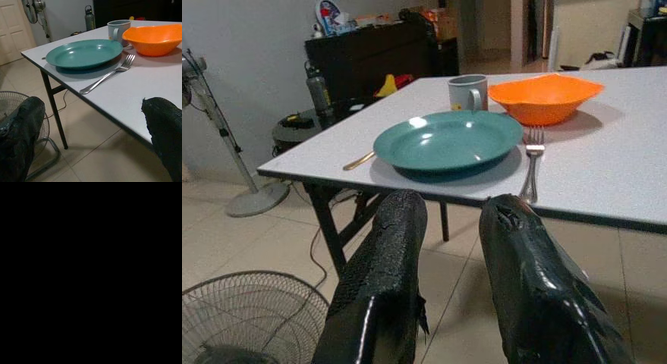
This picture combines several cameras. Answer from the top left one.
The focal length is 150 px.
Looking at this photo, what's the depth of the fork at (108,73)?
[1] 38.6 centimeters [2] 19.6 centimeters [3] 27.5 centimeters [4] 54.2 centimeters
[1]
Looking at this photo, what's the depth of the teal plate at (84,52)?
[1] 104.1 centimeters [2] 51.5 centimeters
[2]
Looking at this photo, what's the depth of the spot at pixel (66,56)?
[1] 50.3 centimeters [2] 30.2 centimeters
[1]
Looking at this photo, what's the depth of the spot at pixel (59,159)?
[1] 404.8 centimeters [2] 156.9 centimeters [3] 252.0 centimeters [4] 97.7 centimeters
[4]
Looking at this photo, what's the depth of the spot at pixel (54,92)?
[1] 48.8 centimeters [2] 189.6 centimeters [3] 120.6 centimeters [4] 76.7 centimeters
[4]
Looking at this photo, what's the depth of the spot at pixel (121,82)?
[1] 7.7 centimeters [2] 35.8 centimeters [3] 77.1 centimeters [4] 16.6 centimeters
[2]
